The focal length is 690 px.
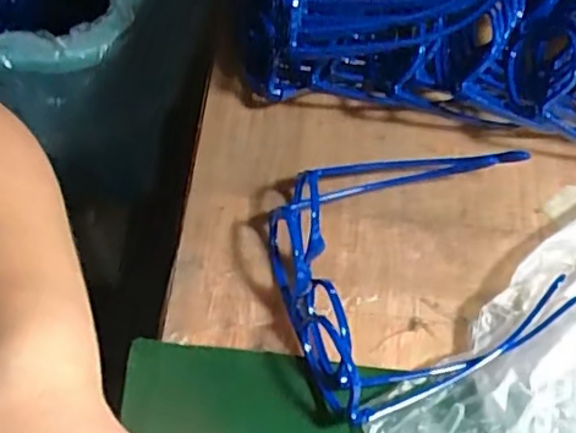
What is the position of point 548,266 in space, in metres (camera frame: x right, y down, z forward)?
(0.143, 0.027, 0.374)

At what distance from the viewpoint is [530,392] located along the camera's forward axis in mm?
326

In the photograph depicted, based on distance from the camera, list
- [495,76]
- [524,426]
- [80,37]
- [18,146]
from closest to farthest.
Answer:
[18,146], [524,426], [495,76], [80,37]

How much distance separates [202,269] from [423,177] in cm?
14.1

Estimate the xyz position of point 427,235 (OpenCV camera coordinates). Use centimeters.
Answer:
(8.1, 1.1, 39.8)

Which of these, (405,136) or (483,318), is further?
(405,136)

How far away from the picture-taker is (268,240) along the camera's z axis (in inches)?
15.35

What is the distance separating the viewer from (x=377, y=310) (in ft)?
1.232

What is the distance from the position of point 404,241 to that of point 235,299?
0.334 feet

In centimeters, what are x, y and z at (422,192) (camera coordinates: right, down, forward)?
(8.1, -1.4, 41.0)

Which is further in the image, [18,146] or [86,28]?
[86,28]

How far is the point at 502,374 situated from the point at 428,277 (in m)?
0.070

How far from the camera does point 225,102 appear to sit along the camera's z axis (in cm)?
43.2

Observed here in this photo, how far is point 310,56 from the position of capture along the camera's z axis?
1.310 ft

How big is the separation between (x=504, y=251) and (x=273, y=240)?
133mm

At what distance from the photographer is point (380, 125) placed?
1.407 ft

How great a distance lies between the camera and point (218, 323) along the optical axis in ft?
1.229

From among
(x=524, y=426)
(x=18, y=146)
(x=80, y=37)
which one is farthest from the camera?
(x=80, y=37)

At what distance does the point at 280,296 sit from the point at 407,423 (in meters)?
0.093

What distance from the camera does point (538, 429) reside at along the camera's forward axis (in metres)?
0.325

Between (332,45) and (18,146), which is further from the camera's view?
(332,45)

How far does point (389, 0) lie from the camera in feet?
1.259

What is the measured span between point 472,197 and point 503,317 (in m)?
0.083
